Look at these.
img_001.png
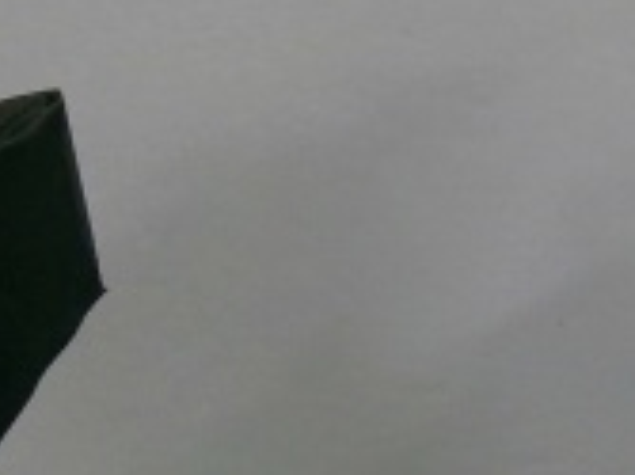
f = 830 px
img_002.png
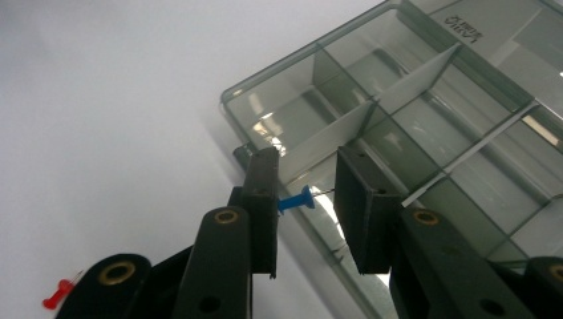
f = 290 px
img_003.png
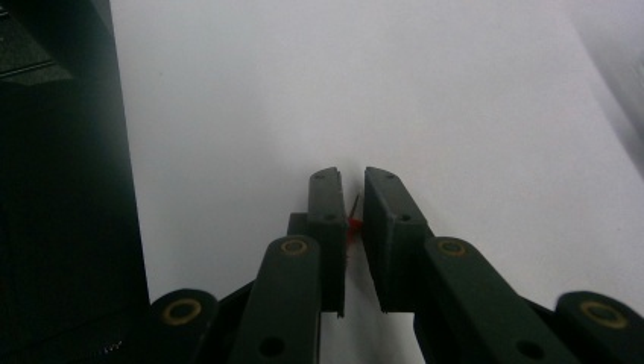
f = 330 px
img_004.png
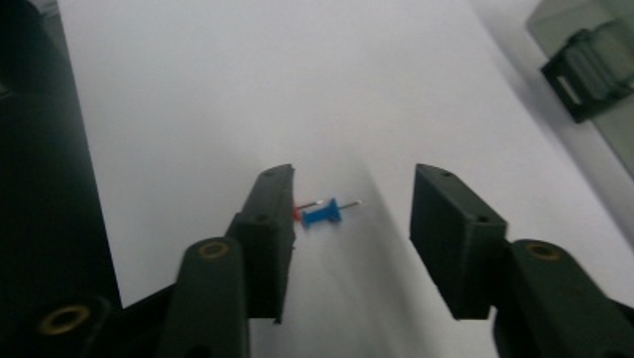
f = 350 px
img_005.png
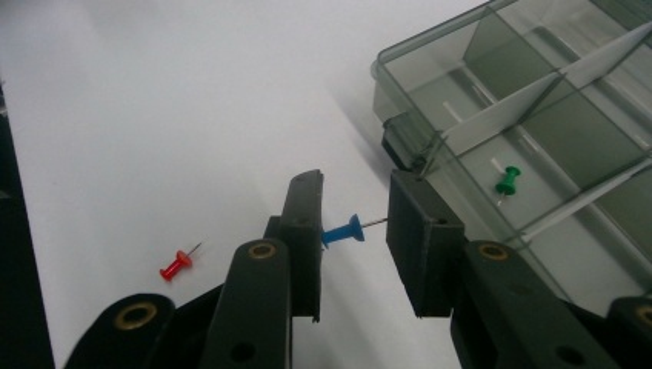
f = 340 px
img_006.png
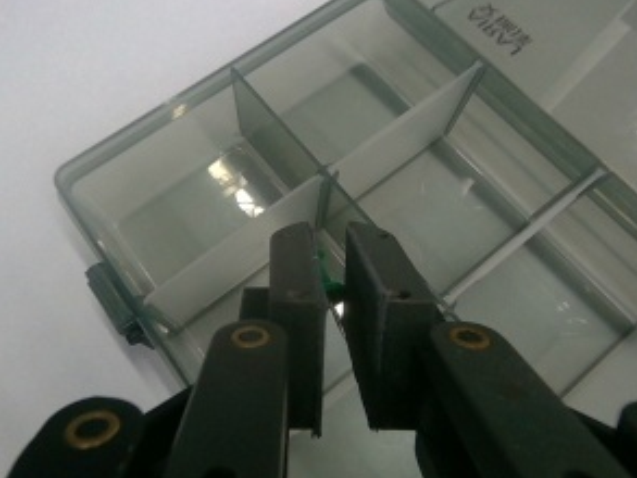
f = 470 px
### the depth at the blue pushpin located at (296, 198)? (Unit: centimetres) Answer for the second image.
10.1 cm

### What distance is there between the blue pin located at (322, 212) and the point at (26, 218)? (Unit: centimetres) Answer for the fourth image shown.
12.4 cm

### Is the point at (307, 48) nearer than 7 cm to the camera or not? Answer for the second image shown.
no

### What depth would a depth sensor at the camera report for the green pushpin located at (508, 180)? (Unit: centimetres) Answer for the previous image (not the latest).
16.4 cm

